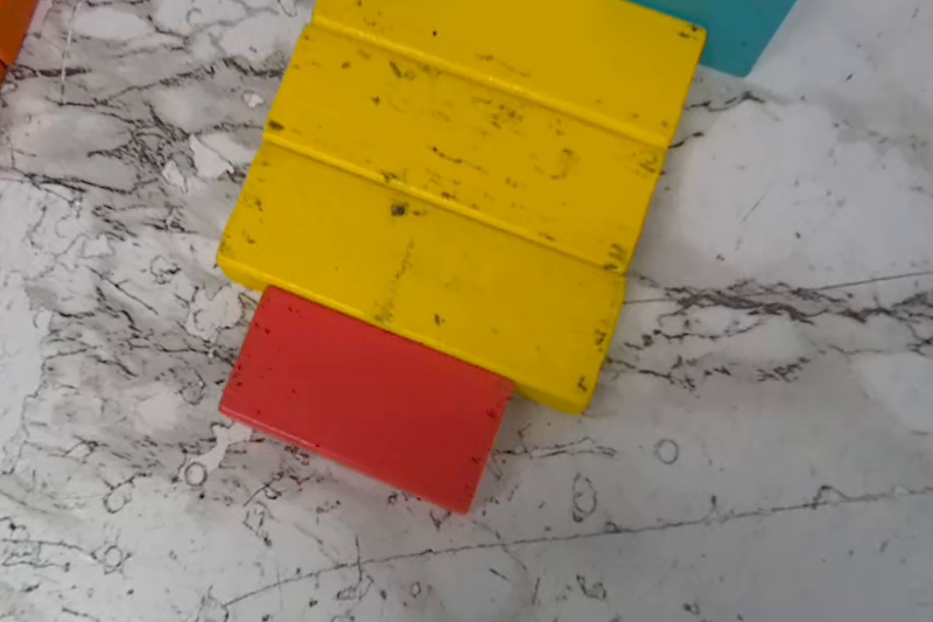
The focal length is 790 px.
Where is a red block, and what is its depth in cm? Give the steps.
Pixel: (338, 384)
Edge pixels: (242, 349), (491, 449)
Size in the image = √((491 − 242)² + (449 − 349)²) = 268 px
Actual size ≈ 6.0 cm
Distance from the camera = focal length × actual size ÷ size in the image = 790 × 6.0 ÷ 268 = 17.7 cm
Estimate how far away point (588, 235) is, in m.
0.179
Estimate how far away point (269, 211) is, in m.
0.183
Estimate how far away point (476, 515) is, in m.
0.186
